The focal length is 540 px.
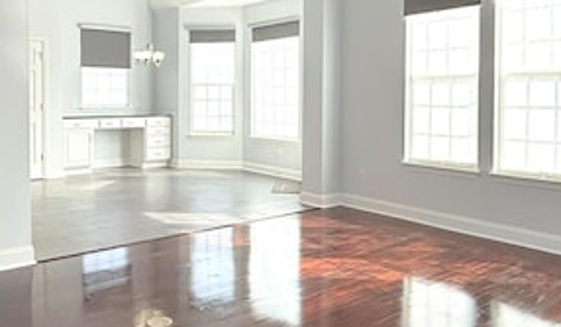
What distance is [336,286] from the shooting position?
3.55 m

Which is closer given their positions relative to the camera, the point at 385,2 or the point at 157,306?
the point at 157,306

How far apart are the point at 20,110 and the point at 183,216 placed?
2.16 m

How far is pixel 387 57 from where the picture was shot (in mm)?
5562

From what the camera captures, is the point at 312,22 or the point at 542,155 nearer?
the point at 542,155

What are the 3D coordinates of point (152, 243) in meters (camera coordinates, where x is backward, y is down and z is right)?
(-4.49, 0.65, -1.08)

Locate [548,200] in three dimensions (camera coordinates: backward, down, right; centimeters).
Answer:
(-448, 28, 213)

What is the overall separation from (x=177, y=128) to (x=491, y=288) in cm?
656

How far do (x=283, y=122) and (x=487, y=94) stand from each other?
13.4 ft

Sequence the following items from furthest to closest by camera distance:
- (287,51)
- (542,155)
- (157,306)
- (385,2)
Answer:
(287,51), (385,2), (542,155), (157,306)

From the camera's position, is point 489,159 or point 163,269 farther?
point 489,159

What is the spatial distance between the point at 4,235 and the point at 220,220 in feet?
6.85

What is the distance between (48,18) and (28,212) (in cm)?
504

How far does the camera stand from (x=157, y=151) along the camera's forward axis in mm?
9157

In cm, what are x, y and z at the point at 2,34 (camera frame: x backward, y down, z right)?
(-357, -90, -194)

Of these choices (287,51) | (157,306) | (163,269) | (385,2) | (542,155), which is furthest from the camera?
(287,51)

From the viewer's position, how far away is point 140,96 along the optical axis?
9.35 metres

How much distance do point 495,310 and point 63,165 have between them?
22.1 feet

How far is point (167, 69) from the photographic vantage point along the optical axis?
9.19 meters

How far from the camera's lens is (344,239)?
15.4 ft

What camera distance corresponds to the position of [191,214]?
559cm

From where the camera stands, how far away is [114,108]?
356 inches

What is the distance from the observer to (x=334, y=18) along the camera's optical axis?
5918mm
